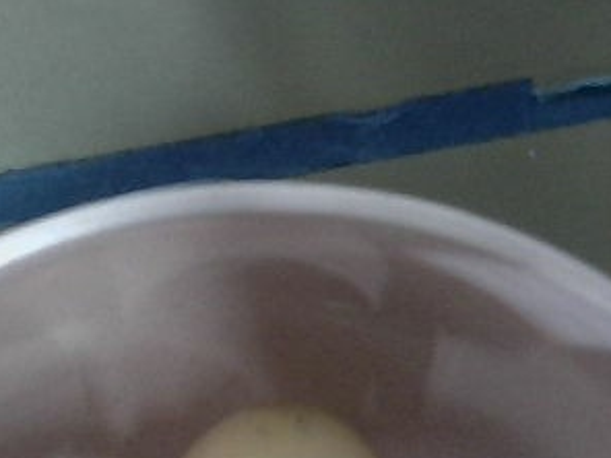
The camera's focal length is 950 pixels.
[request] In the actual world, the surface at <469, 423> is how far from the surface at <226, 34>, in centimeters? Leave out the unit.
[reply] 8.1
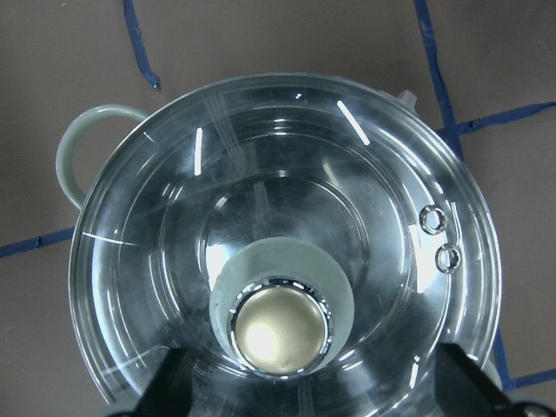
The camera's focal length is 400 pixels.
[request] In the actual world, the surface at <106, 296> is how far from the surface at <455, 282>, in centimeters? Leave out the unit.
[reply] 20.7
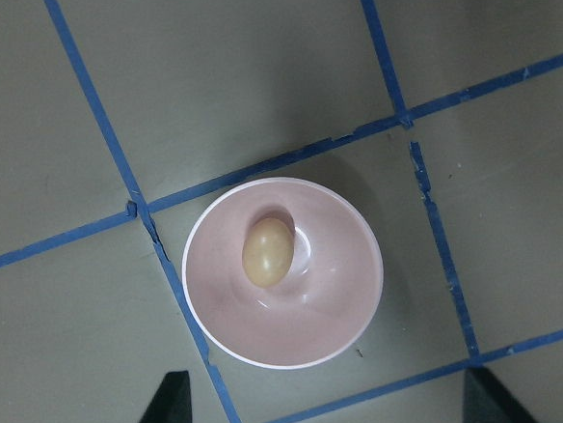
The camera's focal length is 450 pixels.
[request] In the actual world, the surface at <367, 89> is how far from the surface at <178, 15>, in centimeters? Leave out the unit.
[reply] 16.5
